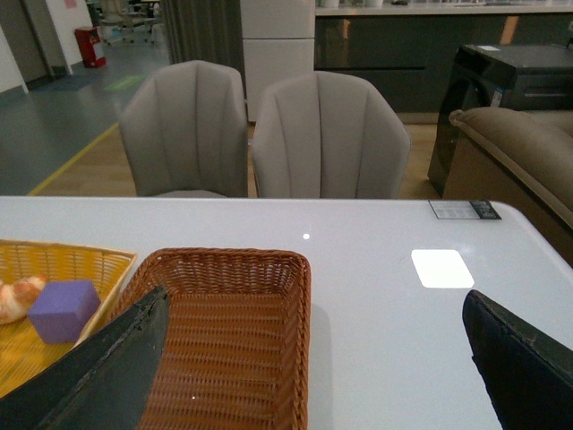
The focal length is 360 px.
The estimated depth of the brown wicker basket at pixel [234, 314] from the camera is 20.0 in.
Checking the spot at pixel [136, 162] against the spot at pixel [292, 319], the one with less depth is the spot at pixel [292, 319].
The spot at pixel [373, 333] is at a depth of 19.7 in.
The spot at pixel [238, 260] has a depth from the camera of 21.0 in.
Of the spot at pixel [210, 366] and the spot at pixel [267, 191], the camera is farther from the spot at pixel [267, 191].
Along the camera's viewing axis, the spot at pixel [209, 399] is 16.0 in out.
